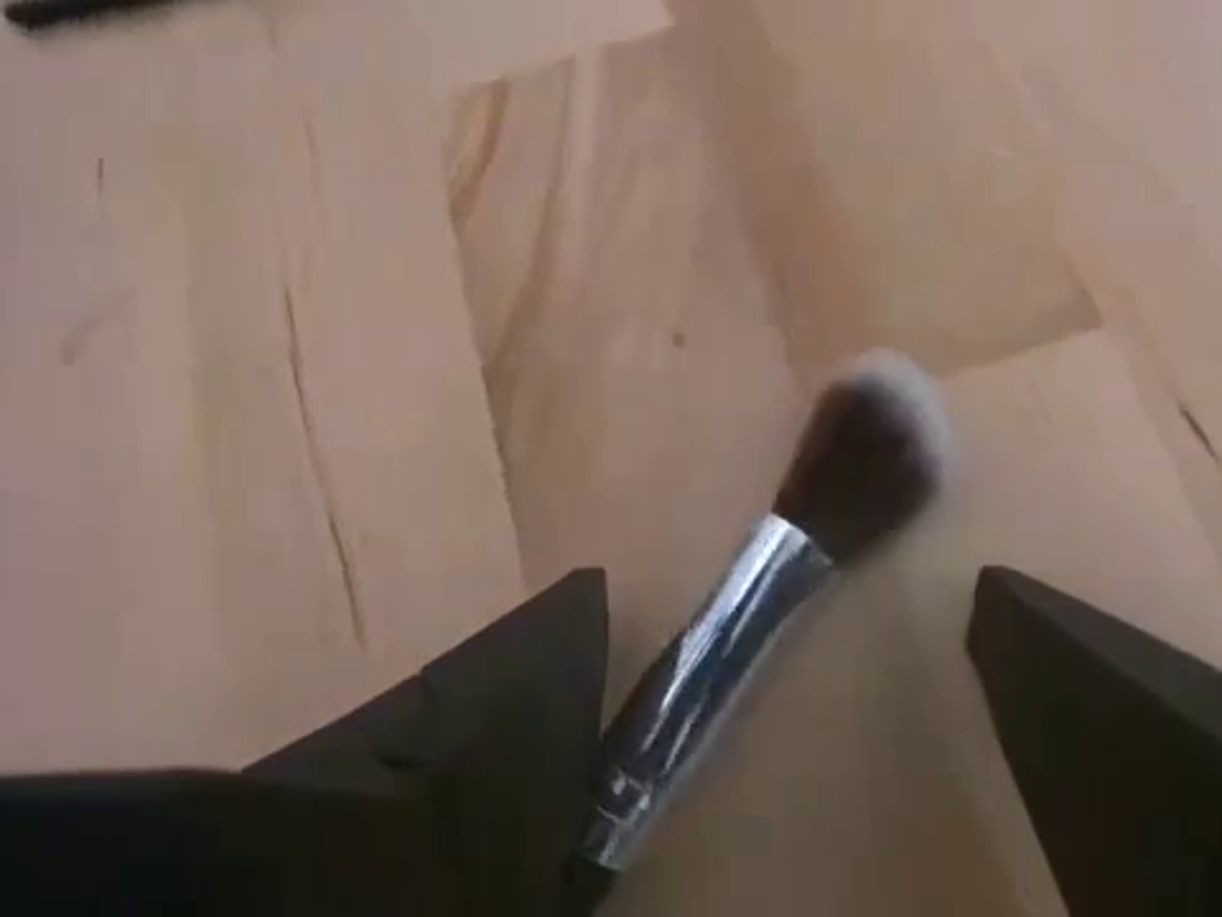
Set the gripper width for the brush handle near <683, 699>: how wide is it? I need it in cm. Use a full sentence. A gripper closing on the brush handle near <683, 699> needs an opening of about 1.1cm.
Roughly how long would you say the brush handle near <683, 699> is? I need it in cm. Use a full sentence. The overall length of the brush handle near <683, 699> works out to 4.6cm.
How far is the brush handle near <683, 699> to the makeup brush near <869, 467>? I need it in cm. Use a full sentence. A straight line from the brush handle near <683, 699> to the makeup brush near <869, 467> would be 3.8cm long.
